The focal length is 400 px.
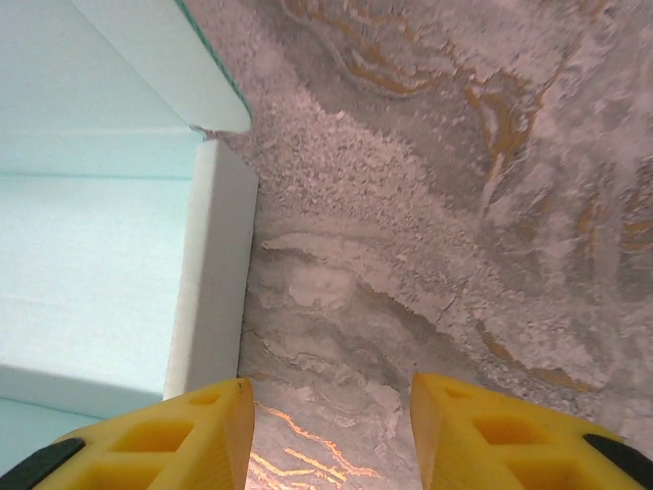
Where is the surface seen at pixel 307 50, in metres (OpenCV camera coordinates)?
(-0.008, -0.077, 0.156)

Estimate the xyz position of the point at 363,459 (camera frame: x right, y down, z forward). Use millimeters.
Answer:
(12, 72, 133)

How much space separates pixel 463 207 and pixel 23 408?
0.628ft

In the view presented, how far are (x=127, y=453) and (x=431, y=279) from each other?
0.332ft

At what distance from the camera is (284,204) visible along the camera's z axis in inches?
5.93

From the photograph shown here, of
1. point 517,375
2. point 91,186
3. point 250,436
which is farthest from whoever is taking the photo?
point 91,186

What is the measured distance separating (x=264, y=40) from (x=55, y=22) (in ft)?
0.317

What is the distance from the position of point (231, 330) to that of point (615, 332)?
0.400ft

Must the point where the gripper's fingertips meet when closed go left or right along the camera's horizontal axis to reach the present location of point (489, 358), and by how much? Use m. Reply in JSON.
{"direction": "right", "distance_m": 0.051}

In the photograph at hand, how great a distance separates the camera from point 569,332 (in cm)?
12.3

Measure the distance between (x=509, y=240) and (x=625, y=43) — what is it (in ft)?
0.246

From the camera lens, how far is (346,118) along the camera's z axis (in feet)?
0.489

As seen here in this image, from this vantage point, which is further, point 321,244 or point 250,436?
point 321,244

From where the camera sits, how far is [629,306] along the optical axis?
12.0 cm

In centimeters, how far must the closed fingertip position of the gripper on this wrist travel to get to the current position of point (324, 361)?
4.7

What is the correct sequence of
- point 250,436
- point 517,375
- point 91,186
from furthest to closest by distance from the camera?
point 91,186 → point 517,375 → point 250,436

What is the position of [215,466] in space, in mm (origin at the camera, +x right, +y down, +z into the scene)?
(-19, 38, 68)

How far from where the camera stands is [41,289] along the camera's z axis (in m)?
0.171

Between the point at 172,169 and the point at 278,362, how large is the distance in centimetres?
8.2

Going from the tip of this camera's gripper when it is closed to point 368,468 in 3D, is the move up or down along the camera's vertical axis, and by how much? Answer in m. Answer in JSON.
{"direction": "down", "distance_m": 0.039}

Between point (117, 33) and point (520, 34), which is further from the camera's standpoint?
point (520, 34)

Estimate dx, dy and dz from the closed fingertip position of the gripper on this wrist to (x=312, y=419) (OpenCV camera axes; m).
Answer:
(-0.006, 0.025, 0.045)

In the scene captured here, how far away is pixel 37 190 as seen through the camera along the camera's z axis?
178 millimetres

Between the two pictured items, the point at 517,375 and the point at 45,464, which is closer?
the point at 45,464

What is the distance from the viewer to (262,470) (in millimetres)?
140

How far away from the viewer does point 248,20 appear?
16.4cm

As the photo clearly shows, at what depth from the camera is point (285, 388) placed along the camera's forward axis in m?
0.142
